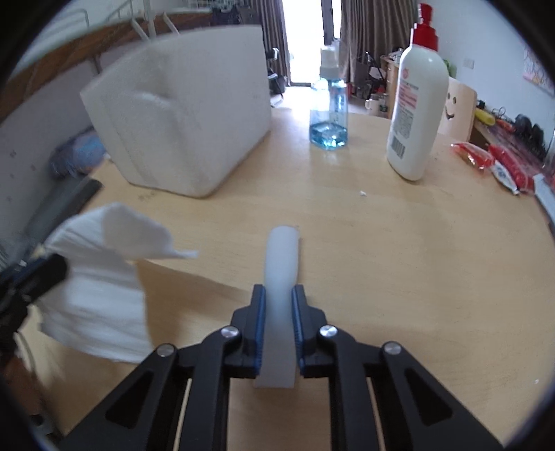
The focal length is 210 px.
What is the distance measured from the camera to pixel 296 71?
270.9 cm

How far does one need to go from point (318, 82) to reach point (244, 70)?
82mm

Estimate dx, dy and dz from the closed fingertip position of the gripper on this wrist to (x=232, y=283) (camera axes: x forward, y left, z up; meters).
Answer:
(0.017, 0.034, 0.003)

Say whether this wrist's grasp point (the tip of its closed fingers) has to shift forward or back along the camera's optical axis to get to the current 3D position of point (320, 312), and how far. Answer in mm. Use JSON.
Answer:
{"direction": "back", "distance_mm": 35}

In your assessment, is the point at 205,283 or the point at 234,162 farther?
the point at 234,162

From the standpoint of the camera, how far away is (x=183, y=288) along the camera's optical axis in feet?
0.480

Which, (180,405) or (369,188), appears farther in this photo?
(369,188)

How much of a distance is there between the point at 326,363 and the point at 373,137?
0.291m

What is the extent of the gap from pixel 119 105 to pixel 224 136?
4.52 inches

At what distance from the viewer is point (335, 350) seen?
6.8 cm

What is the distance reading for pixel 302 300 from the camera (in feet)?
0.341

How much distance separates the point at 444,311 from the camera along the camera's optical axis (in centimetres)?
11.3

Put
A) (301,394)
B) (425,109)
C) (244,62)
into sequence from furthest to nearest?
(244,62)
(425,109)
(301,394)

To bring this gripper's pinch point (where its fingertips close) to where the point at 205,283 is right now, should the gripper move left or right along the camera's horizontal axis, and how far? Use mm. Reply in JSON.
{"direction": "left", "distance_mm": 54}

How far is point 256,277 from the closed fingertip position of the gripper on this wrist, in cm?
2.6

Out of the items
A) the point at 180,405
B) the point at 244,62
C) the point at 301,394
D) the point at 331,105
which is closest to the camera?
the point at 180,405

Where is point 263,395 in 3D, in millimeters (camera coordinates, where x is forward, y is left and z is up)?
(99, 8, -93)

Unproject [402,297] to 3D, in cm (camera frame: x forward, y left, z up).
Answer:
(12.5, -8.7, -4.3)

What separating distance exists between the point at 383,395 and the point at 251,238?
142mm

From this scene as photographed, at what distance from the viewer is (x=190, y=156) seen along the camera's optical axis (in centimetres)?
16.3

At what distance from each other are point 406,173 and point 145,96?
0.838 ft

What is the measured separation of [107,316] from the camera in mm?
87

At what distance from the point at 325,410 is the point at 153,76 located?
0.802ft

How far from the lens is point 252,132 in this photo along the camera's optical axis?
23.8cm

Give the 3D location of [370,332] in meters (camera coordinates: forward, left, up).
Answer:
(0.115, -0.058, -0.061)

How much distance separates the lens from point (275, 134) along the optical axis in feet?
0.908
